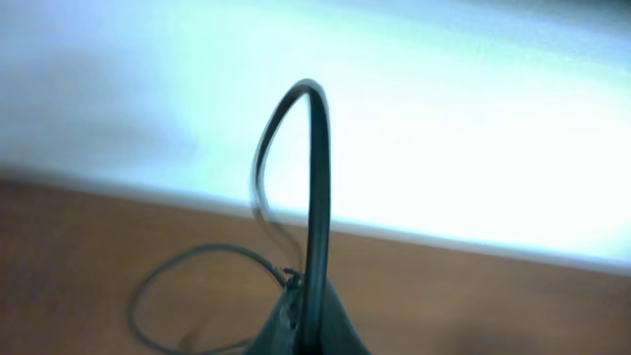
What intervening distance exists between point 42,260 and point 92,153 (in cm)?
16.5

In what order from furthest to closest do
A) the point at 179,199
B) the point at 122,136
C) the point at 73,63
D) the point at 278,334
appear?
1. the point at 179,199
2. the point at 122,136
3. the point at 73,63
4. the point at 278,334

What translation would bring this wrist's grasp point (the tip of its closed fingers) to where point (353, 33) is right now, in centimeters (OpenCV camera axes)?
(3.7, -17.6, 21.8)

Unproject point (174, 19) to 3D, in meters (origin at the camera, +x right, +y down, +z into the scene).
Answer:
(-0.141, -0.157, 0.314)

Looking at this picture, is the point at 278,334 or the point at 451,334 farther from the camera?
the point at 451,334

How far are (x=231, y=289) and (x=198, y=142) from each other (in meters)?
0.217

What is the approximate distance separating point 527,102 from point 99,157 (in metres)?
0.593

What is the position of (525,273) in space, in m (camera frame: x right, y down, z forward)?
(0.372, 0.170, 0.565)

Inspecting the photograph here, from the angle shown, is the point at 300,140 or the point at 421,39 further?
the point at 300,140

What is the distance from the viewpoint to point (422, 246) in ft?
1.858

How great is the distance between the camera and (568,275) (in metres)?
0.578

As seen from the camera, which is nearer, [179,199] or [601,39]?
[601,39]

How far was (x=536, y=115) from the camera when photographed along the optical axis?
1.212 feet

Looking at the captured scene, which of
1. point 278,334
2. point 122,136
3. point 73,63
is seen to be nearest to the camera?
point 278,334

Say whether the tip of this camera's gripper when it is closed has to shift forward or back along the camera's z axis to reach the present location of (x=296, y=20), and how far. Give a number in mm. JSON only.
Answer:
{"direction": "forward", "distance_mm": 213}

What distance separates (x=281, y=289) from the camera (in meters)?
0.479

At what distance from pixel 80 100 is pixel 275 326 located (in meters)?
0.468

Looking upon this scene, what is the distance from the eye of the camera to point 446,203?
513 millimetres

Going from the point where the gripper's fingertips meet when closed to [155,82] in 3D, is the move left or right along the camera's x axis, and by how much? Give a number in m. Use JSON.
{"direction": "left", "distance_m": 0.188}

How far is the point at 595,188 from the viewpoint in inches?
18.00

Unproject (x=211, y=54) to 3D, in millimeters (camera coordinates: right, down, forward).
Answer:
(-112, -132, 342)

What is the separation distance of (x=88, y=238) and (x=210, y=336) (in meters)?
0.241

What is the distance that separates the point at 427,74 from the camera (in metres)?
0.341

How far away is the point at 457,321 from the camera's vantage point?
0.492 metres

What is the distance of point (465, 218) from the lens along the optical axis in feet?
1.773

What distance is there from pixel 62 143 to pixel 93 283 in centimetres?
21.3

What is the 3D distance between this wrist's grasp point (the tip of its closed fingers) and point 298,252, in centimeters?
43.4
